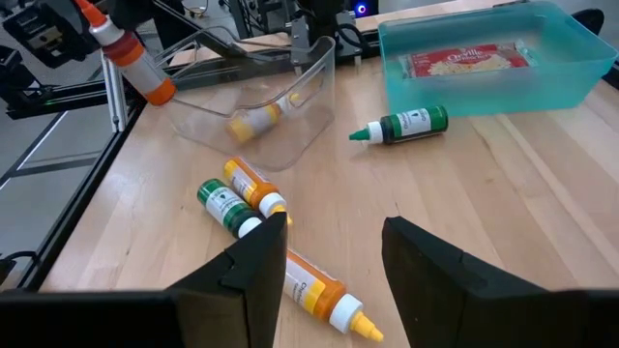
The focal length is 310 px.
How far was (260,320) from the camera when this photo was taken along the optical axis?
6.9 centimetres

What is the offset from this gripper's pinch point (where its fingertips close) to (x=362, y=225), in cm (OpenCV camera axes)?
(4.5, 3.7, 21.7)

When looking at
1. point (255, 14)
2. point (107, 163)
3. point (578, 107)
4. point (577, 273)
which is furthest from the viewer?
point (255, 14)

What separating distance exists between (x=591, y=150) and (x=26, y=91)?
3.021 ft

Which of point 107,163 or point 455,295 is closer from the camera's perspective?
point 455,295

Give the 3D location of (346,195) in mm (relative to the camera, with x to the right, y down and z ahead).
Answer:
(43, 26, 358)

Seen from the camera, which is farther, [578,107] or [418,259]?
[578,107]

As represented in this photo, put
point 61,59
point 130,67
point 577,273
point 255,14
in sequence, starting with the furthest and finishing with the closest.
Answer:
point 255,14, point 61,59, point 130,67, point 577,273

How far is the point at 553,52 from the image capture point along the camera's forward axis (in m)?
0.453

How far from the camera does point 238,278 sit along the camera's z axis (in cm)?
6.1

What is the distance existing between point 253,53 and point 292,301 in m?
0.466

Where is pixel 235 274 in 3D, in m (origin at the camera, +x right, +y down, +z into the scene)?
(-0.015, 0.020, 0.063)

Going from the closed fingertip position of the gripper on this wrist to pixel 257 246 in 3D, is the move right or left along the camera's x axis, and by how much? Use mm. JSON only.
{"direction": "left", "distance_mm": 23}

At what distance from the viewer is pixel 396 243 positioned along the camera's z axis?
91mm

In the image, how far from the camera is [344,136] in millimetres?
429

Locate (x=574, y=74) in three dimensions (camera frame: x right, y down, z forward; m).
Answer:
(0.307, -0.113, 0.359)

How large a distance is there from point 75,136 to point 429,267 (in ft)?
8.799

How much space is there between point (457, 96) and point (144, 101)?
1.757ft

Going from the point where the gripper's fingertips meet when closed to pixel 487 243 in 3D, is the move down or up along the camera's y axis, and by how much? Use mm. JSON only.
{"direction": "down", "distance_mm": 47}

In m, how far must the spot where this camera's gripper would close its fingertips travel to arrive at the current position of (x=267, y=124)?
0.259

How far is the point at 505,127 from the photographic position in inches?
15.40

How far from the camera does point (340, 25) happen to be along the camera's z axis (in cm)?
55.5

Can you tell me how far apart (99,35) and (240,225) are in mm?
226

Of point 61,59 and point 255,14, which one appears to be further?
point 255,14

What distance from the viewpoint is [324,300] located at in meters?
0.247

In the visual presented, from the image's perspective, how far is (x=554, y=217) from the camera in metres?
0.296

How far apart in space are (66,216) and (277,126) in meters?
0.305
